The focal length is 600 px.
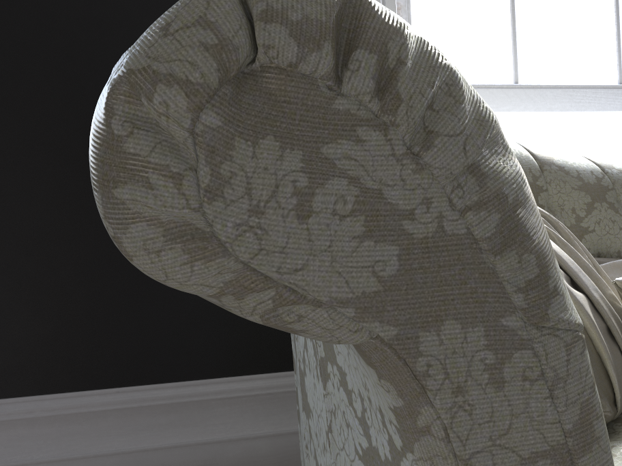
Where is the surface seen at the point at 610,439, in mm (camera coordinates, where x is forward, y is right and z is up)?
(884, 444, -307)

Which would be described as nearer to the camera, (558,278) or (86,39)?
(558,278)

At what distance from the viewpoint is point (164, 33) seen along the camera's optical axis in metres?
0.34

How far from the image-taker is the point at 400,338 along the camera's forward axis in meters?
0.37

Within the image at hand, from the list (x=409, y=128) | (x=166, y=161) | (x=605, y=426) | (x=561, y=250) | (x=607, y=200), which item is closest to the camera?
(x=166, y=161)

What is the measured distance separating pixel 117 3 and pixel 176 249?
6.04 feet

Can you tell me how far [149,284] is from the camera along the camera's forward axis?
1946 mm

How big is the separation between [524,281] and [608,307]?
73cm

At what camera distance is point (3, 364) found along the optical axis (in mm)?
1858

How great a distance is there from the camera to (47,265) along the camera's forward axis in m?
1.89

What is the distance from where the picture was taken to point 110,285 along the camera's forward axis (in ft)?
6.31

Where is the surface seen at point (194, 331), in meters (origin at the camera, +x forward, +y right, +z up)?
(1.97, -0.38, -0.32)

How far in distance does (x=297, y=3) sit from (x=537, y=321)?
25cm

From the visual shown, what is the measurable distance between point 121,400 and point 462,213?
5.77ft

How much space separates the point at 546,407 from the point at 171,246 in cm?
26

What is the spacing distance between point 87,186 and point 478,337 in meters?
1.75

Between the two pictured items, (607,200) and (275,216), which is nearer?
(275,216)

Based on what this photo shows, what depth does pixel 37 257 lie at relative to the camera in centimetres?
188

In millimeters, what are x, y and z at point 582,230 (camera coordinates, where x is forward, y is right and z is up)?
(1445, 651, 6)

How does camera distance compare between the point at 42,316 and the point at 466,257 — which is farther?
the point at 42,316

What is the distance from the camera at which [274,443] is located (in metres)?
1.98

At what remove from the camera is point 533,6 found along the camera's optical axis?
220 cm

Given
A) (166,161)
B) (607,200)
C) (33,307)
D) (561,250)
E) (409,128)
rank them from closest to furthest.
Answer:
(166,161) < (409,128) < (561,250) < (607,200) < (33,307)
